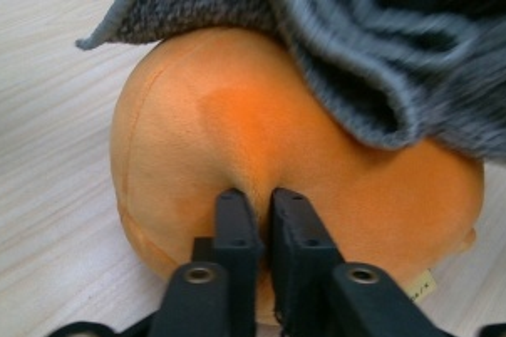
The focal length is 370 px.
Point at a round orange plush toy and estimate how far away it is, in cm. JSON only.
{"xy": [223, 126], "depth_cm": 9.0}
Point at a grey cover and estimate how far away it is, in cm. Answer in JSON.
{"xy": [456, 71], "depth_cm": 9.4}
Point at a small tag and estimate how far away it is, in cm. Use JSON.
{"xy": [421, 289], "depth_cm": 16.5}
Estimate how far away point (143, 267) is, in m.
0.17
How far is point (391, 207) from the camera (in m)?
0.10
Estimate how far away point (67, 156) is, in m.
0.20
